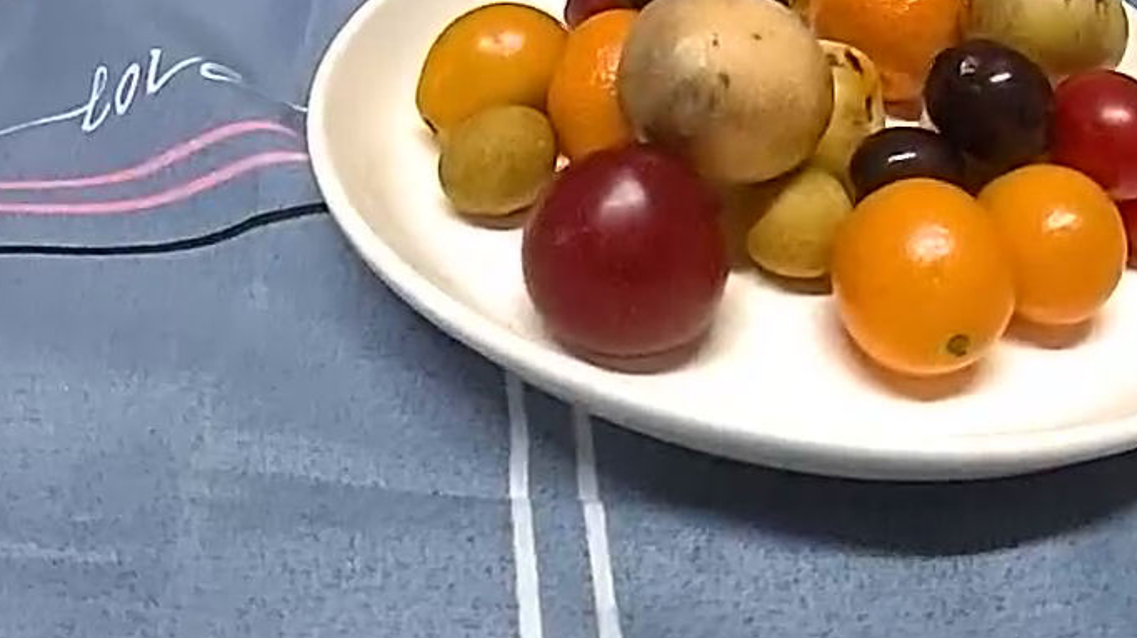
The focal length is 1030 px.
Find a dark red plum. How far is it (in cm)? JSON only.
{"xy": [624, 257], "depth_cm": 18.7}
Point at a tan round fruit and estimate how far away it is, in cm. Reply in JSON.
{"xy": [724, 85], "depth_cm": 19.0}
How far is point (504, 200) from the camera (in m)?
0.231
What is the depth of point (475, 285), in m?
0.221
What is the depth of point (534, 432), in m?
0.207
